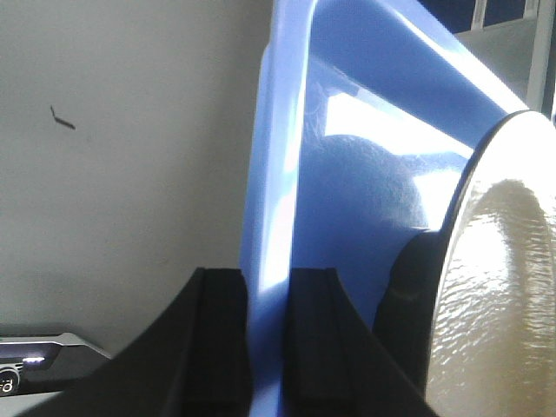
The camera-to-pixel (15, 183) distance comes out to 964 millimetres.
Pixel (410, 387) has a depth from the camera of 71 millimetres.
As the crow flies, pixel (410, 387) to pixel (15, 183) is 1069 millimetres.
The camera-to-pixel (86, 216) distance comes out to 1069 millimetres.
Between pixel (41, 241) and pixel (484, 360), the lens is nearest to pixel (484, 360).
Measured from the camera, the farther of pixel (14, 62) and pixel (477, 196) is pixel (14, 62).
